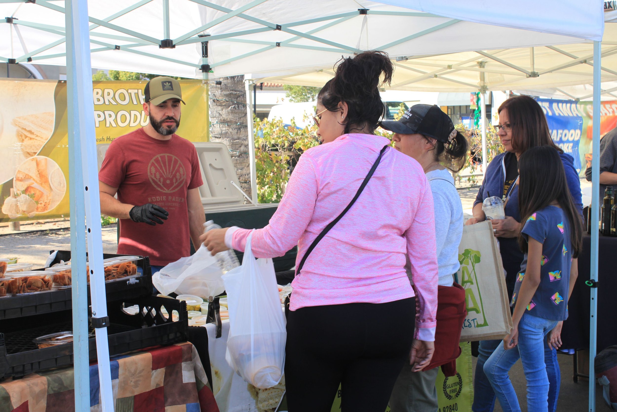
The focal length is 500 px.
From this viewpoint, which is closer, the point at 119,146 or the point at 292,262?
the point at 119,146

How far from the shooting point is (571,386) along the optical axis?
11.1 ft

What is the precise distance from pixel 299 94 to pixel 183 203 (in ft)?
70.9

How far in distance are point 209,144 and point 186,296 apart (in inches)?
83.8

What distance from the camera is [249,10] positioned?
390 centimetres

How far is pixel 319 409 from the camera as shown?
5.02 feet

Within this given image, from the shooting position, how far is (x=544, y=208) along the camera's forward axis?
2318 mm

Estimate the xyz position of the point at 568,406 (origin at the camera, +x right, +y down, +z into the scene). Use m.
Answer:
(1.61, 1.24, 3.10)

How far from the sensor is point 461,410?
261cm

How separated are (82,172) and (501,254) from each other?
88.4 inches

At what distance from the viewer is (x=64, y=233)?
8.79 m

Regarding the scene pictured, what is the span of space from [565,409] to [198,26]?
12.8ft

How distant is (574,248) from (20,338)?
7.74 ft

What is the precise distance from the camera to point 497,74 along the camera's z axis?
22.1ft

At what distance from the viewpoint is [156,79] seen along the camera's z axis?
2.76 metres

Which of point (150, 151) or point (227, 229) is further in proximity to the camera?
point (150, 151)

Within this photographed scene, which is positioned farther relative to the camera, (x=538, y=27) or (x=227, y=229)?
(x=538, y=27)

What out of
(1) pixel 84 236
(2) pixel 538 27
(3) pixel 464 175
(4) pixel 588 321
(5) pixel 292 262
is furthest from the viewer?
(3) pixel 464 175

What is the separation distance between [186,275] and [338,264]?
807 millimetres

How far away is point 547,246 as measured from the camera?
2305 millimetres

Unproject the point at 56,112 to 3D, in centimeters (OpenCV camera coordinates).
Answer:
(-242, -89, 482)

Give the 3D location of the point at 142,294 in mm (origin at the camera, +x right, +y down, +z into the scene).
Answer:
(-590, 316, 1788)

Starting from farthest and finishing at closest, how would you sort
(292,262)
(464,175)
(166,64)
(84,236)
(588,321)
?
(464,175) > (166,64) > (292,262) > (588,321) > (84,236)
